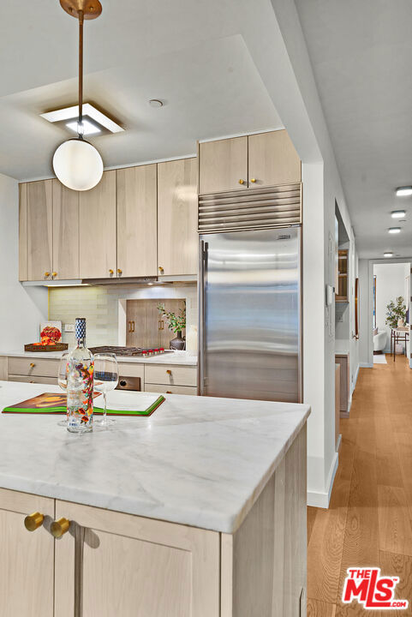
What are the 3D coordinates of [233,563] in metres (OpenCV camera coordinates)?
(0.05, 0.45, 0.75)

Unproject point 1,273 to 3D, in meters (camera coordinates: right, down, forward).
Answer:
(-1.89, -0.32, 3.92)

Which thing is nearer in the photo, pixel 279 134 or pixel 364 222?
pixel 279 134

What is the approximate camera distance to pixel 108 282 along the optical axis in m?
3.78

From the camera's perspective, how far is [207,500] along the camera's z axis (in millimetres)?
779

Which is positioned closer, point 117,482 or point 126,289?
point 117,482

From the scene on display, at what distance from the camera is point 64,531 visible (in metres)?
0.86

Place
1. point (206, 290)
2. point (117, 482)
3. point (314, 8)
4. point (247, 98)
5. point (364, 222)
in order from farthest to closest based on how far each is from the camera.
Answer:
point (364, 222)
point (206, 290)
point (247, 98)
point (314, 8)
point (117, 482)

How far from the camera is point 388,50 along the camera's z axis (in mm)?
2025

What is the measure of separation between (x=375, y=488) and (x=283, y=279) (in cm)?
163

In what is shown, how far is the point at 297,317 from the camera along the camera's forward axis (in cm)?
281

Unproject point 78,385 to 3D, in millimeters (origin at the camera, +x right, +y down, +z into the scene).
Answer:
(-366, 220, 1221)

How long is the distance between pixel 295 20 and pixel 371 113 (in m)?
1.21

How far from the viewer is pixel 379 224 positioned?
19.6 ft

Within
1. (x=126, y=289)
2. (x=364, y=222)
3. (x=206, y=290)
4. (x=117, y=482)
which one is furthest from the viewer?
(x=364, y=222)

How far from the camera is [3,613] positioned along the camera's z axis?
0.94 meters

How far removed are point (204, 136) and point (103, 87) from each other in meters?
0.90

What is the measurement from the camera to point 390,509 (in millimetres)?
2697

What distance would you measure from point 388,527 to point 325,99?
2526mm

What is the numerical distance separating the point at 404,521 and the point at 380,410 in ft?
10.1

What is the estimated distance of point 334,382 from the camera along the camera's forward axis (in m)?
3.52

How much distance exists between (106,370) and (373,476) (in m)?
2.72

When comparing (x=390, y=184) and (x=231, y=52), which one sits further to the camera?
(x=390, y=184)
